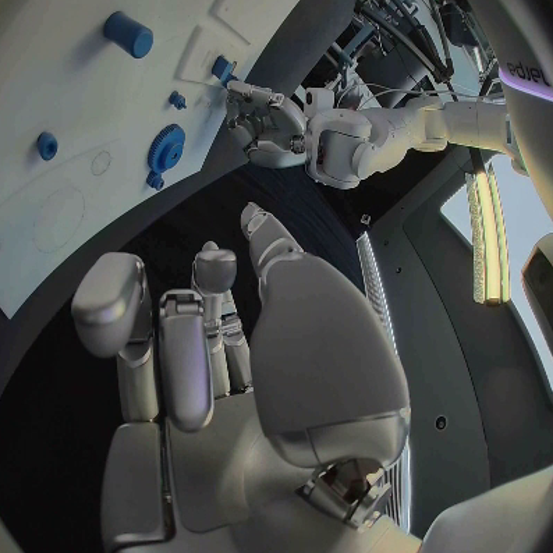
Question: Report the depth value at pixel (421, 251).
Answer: about 71.4in

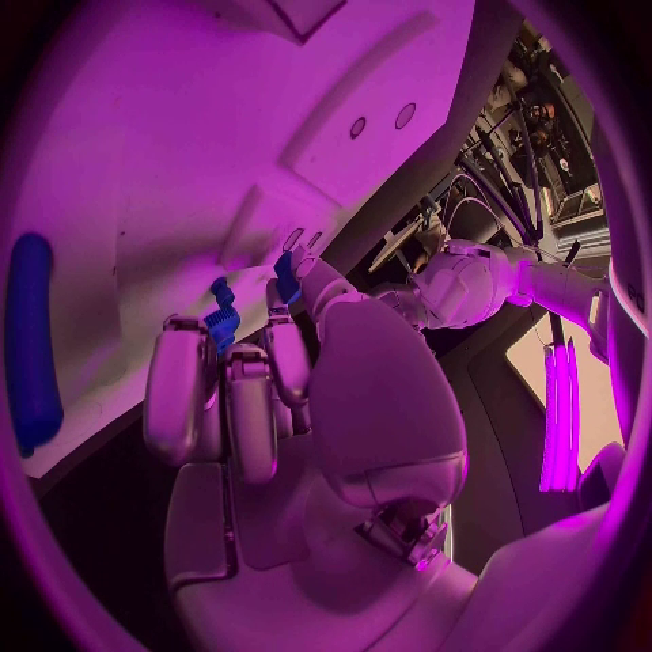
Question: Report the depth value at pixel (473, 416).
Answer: about 57.4in

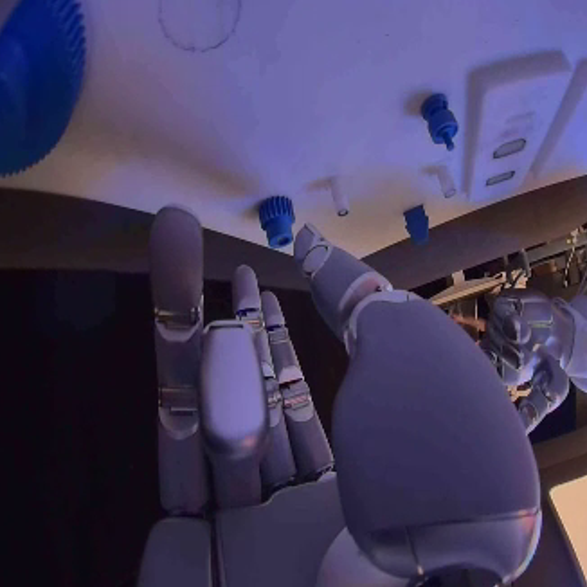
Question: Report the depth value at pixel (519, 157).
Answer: about 4.3in

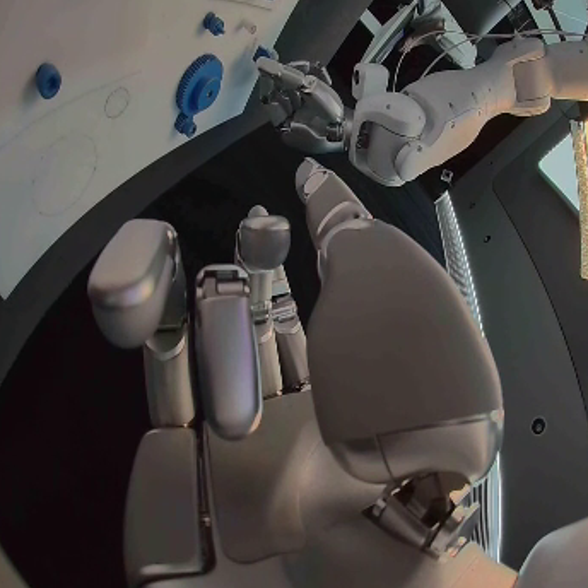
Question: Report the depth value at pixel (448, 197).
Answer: about 99.2in

